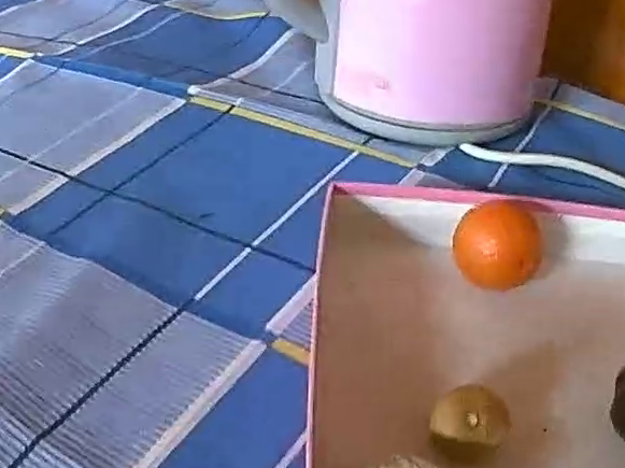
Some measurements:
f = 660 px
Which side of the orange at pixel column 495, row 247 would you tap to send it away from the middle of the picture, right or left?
left

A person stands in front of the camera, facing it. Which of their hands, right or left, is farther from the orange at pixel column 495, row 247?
right

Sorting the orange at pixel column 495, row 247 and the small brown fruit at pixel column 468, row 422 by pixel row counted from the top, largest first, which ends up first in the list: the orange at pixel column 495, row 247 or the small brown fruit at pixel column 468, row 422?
the small brown fruit

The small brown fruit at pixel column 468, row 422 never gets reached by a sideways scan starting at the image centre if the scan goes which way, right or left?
left

